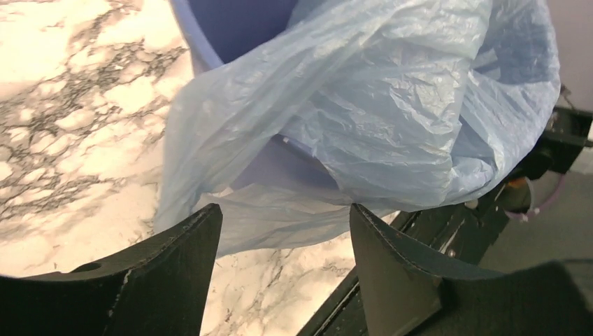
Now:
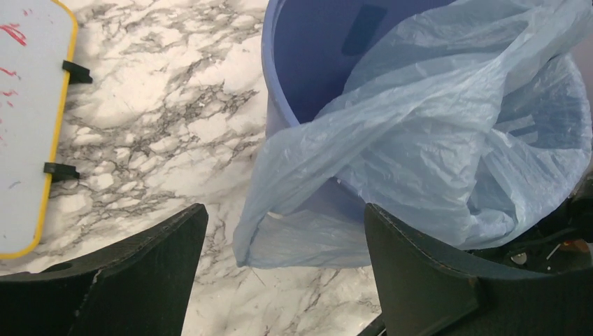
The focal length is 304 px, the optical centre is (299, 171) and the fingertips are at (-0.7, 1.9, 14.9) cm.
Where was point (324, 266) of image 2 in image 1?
[281, 246]
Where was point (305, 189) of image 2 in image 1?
[242, 155]
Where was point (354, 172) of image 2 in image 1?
[305, 126]
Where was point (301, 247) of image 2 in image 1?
[251, 227]
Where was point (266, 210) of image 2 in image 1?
[191, 190]
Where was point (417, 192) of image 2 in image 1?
[388, 144]
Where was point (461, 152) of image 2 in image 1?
[442, 85]
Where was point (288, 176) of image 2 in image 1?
[213, 139]
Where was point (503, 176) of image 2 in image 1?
[476, 118]
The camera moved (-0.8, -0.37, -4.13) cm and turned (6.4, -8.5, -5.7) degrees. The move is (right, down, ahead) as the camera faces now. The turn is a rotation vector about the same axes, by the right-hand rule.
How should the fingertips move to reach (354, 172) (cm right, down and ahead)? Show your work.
In image 1: (305, 126)
Lens distortion: small
Without the rotation = (305, 126) rotated by (-6.4, 8.5, 5.7) degrees = (353, 163)
Disparity in y = 163 - 172 = -9 px, too small to triangulate
Depth by eye ≈ 16.4 cm
Right of the camera = (x - centre x) * depth / focal length = (354 - 299) * 16.4 / 304 = 3.0 cm
Down from the camera = (y - centre y) * depth / focal length = (172 - 171) * 16.4 / 304 = 0.1 cm
From the fingertips = (right, down, depth) - fingertips = (3.0, 0.1, 16.4) - (-0.7, 1.9, 14.9) = (3.7, -1.8, 1.5) cm
Between the fingers? no
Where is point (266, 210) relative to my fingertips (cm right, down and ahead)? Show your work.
In image 1: (191, 190)
Lens distortion: small
Without the rotation = (191, 190) rotated by (-6.4, 8.5, 5.7) degrees = (236, 215)
Disparity in x = 236 - 266 = -30 px
Pixels from centre = 236 - 299 = -63 px
Depth = (focal length * move right - pixels from centre * move ahead) / disparity = (304 * (-0.8) - (-63) * (-4.13)) / (-30) = (-243.2 - 260.19) / (-30) = -503.39 / (-30) = 16.8 cm
Right of the camera = (x - centre x) * depth / focal length = (266 - 299) * 16.8 / 304 = -1.8 cm
Down from the camera = (y - centre y) * depth / focal length = (210 - 171) * 16.8 / 304 = 2.2 cm
From the fingertips = (right, down, depth) - fingertips = (-1.8, 2.2, 16.8) - (-0.7, 1.9, 14.9) = (-1.1, 0.3, 1.9) cm
Between the fingers? maybe
